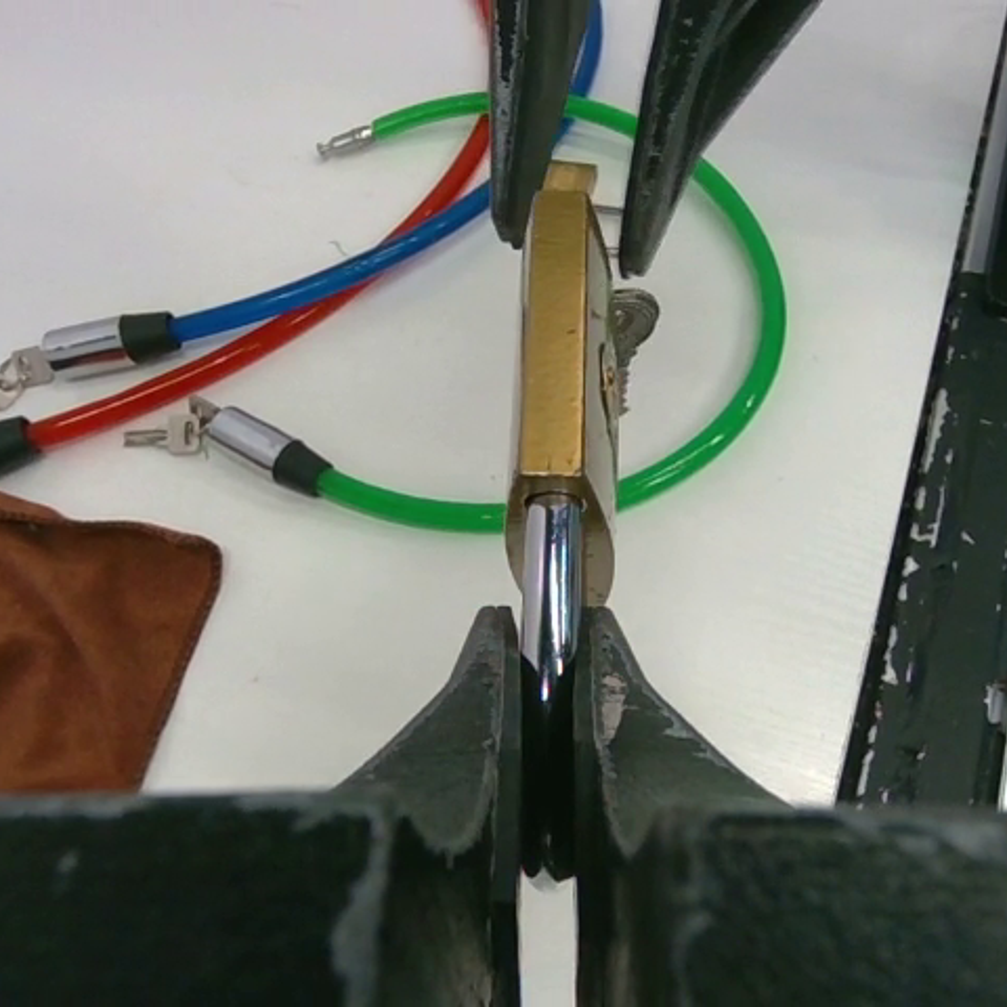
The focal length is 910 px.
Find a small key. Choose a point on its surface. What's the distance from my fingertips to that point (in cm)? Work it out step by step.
Where the fingertips would meet: pixel (554, 620), depth ≈ 14.9 cm
Small key: pixel (177, 439), depth ≈ 42.2 cm
Forward = object depth - fingertip depth = 42.2 - 14.9 = 27.3 cm
Right of the fingertips ≈ -17.9 cm
Down from the fingertips ≈ -5.0 cm
Straight-line distance = √(forward² + right² + down²) = √(27.3² + (-17.9)² + (-5.0)²) = 33.0 cm
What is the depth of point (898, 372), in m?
0.423
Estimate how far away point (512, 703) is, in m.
0.100
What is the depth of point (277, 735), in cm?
35.3
